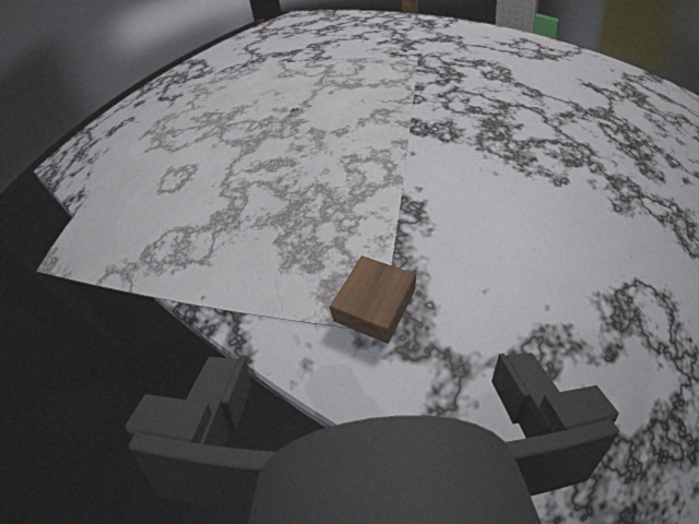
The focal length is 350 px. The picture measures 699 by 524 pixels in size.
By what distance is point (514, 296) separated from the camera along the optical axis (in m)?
0.18

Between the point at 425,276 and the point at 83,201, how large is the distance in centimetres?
34.4

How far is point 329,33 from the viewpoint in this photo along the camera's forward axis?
0.52m

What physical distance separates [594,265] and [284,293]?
0.19 m

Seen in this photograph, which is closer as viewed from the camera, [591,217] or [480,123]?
[591,217]

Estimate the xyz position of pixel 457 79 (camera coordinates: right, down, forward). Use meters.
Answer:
(0.121, -0.205, 0.348)

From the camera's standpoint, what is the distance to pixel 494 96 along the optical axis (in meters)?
0.32

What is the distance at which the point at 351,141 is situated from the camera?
0.924 feet

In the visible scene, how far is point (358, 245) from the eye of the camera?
0.690 ft

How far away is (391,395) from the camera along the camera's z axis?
15.3 centimetres

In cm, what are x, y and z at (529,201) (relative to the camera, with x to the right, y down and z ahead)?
(12.4, -4.2, 21.9)

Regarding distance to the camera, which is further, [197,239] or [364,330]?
[197,239]

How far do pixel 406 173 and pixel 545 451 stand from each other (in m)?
0.21

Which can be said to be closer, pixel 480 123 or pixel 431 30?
pixel 480 123

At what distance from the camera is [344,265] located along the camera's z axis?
0.20 m

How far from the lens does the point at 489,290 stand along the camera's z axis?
0.18 metres

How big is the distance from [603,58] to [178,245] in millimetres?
653
